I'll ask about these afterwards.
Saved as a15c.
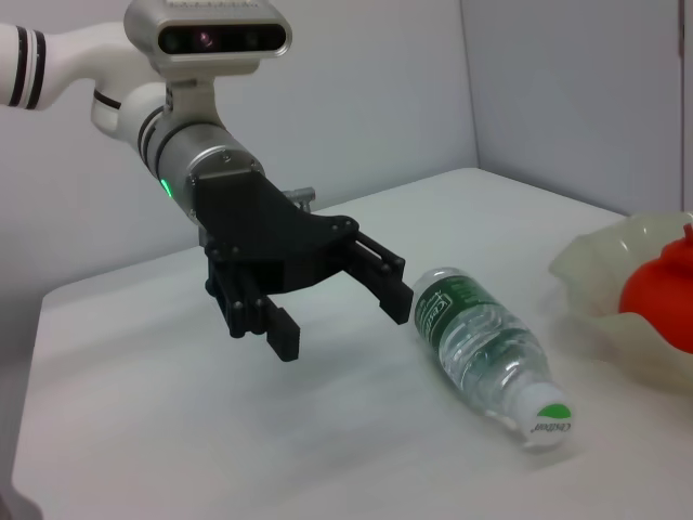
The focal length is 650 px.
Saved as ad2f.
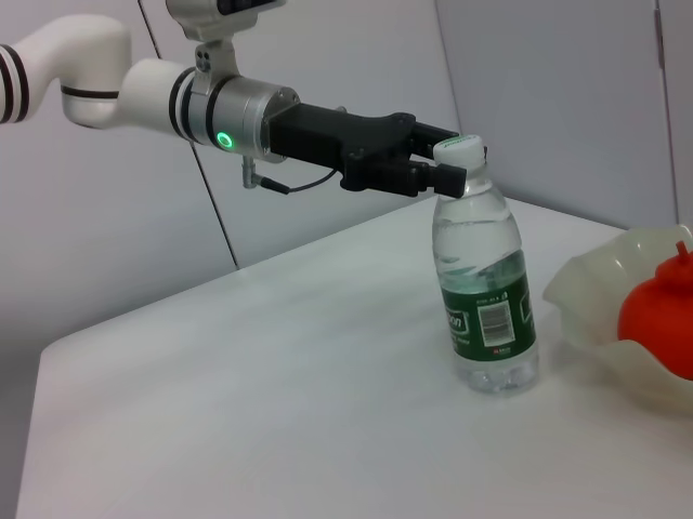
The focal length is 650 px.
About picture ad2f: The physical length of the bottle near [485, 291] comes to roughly 0.18 meters.
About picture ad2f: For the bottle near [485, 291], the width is 0.06 meters.
